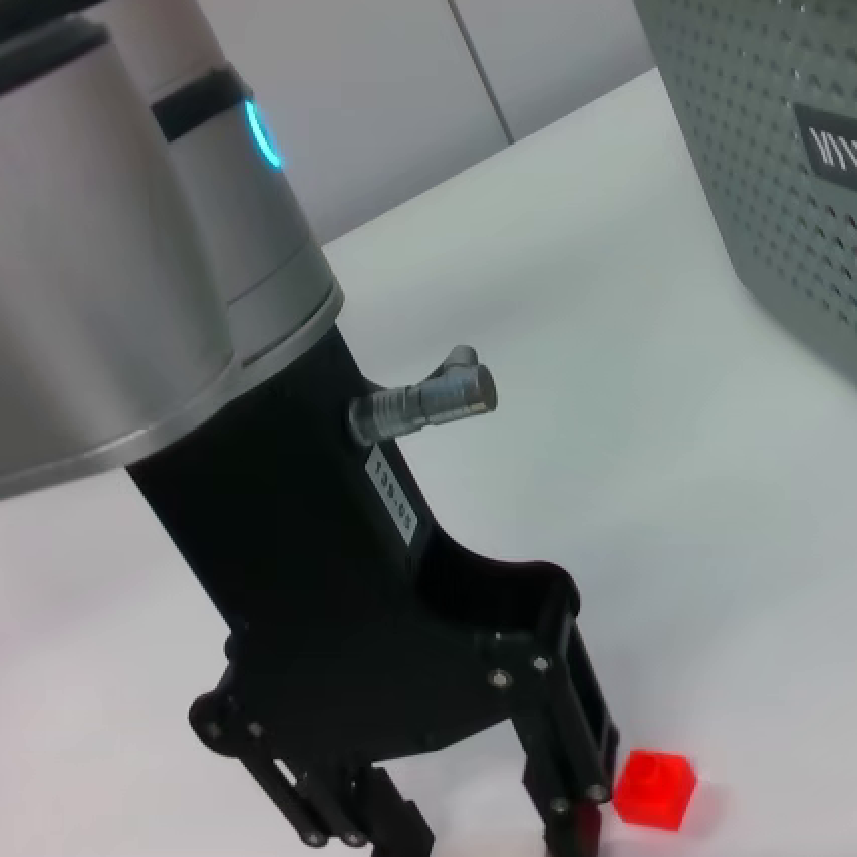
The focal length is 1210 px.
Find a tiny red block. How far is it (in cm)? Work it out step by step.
Position in the image: (655, 787)
Edges: (644, 825), (666, 754)
Size in the image = sqrt((666 - 644)^2 + (825 - 754)^2) = 74 px
Real size ≈ 1.7 cm
Distance from the camera = focal length * real size / size in the image = 1210 * 1.7 / 74 = 27.8 cm
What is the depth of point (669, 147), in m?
0.599
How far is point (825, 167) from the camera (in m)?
0.321
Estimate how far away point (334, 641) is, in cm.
23.5
